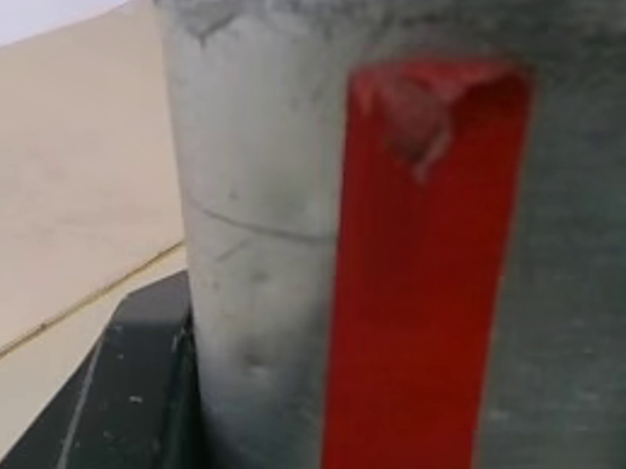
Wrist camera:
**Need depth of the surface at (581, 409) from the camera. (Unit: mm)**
About 60 millimeters from the camera.

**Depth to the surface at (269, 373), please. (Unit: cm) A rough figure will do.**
The depth is 6 centimeters.

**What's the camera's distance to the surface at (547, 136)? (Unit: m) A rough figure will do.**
The depth is 0.05 meters.

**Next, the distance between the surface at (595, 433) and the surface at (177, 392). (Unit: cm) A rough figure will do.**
~3 centimeters

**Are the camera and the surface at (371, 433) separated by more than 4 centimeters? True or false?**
True.

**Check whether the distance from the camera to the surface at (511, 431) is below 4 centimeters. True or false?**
False.

